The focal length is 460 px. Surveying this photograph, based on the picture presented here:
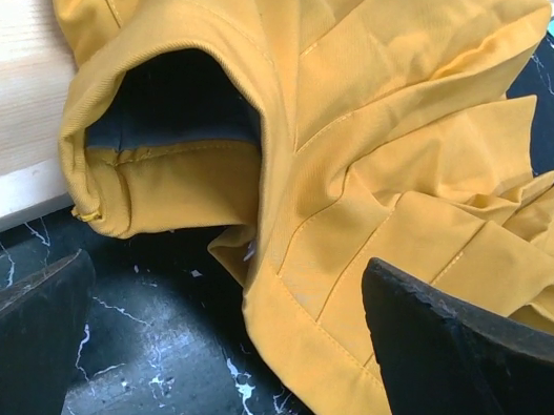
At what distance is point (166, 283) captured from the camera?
246 mm

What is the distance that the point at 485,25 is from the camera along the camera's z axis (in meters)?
0.326

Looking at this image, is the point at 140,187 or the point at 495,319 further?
the point at 140,187

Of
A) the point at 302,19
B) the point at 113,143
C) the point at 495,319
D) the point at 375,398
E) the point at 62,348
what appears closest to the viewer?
the point at 495,319

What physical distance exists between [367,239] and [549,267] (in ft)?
0.322

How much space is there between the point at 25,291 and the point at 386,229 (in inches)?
8.88

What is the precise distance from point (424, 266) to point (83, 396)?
20.3 cm

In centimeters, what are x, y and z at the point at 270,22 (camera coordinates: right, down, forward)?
(-0.4, -9.0, 22.2)

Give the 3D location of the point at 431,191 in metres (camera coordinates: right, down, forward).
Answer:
(0.107, -0.011, 0.328)

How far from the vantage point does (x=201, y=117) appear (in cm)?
18.1

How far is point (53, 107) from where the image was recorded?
0.223 metres

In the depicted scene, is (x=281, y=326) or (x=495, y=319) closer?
(x=495, y=319)

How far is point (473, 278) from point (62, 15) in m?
0.260

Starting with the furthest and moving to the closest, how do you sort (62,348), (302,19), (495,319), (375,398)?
(375,398), (302,19), (62,348), (495,319)

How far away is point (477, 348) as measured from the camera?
0.082m

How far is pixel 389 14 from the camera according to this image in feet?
0.905

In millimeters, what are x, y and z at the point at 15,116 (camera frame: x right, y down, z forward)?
(-130, -45, 213)

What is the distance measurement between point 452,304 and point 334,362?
0.562 ft

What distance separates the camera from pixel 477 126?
381 millimetres

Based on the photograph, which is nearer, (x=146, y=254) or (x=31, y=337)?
(x=31, y=337)

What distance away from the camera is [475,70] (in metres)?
0.318

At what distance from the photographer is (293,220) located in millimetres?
263

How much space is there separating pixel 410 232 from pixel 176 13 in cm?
20.4
